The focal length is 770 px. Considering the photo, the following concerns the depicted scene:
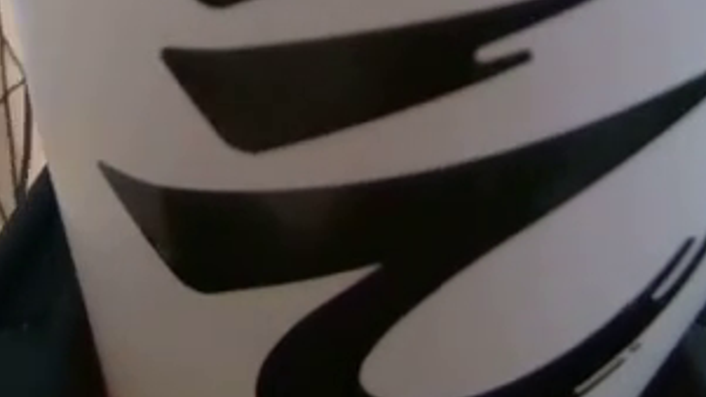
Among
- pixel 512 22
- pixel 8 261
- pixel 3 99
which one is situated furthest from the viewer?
pixel 3 99

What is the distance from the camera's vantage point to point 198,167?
2.26 inches

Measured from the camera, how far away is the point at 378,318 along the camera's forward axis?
0.063m

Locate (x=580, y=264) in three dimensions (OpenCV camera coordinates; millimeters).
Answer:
(18, 5, 63)

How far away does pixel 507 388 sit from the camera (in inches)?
2.73

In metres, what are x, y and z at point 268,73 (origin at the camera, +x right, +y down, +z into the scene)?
(-0.006, -0.009, 0.053)

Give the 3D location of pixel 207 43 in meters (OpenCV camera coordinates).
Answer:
(-0.010, -0.011, 0.052)

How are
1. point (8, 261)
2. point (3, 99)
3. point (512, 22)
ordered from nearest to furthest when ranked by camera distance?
point (512, 22) < point (8, 261) < point (3, 99)

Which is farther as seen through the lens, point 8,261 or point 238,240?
point 8,261

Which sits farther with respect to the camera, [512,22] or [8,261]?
[8,261]

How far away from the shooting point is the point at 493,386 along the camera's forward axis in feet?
0.226

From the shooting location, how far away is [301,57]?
5.2 cm

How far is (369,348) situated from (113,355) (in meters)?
0.028

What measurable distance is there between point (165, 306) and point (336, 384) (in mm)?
16

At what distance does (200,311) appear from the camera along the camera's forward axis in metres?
0.066

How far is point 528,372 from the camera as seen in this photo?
2.70 inches

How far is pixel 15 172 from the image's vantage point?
551 millimetres

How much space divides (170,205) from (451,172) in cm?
2.2

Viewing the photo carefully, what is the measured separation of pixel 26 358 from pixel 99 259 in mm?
17

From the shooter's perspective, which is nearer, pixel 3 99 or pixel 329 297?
pixel 329 297

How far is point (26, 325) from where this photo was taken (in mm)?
81
